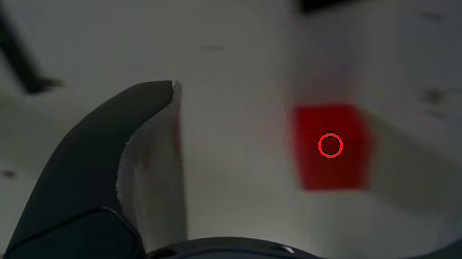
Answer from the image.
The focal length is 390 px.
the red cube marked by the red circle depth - 22 cm.
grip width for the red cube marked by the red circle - 5 cm.
